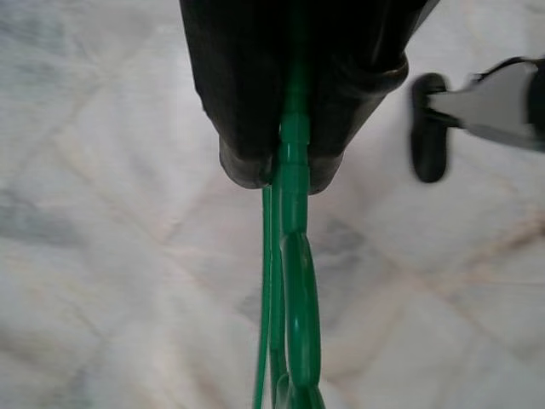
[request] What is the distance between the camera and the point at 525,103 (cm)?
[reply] Around 31.2 cm
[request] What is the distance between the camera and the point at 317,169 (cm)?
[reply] Around 8.1 cm
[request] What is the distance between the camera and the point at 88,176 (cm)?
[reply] Around 62.1 cm
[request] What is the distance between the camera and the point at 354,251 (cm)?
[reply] Around 61.8 cm
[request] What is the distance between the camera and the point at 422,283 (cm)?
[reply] Around 62.0 cm
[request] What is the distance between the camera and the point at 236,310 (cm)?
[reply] Around 62.2 cm
